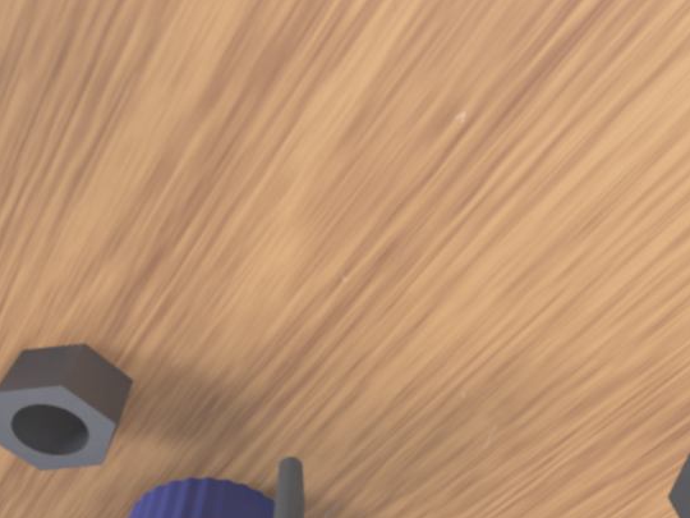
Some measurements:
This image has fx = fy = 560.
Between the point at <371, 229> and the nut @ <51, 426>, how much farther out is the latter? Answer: 1.0in.
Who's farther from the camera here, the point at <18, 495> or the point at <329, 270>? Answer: The point at <18, 495>.
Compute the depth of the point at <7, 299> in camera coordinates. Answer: 6.1in.
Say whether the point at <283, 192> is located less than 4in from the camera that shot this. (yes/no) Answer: No.
